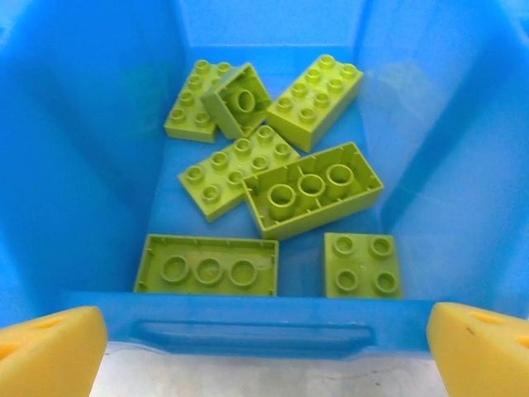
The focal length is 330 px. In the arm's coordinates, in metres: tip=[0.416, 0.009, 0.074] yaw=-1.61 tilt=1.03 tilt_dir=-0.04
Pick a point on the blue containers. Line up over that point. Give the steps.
Blue containers: pixel (248, 318)
Spot straight below the gripper: (265, 326)
Offset right in the image ≈ -0.005 m
Offset up in the image ≈ 0.003 m
Image right, in the arm's axes = (cos(yaw), sin(yaw)) = (cos(-1.61), sin(-1.61)) = (-0.039, -0.999)
Image up, in the arm's axes = (-sin(yaw), cos(yaw)) = (0.999, -0.039)
Move = offset right · image right + offset up · image up = -0.005 · (-0.039, -0.999) + 0.003 · (0.999, -0.039) = (0.003, 0.005) m
Goal = tip + move = (0.416, 0.009) + (0.003, 0.005) = (0.419, 0.014) m
Length of the move = √(0.003² + 0.005²) = 0.006 m
Lined up to begin with (within 0.02 m)? 0.006 < 0.02, so yes
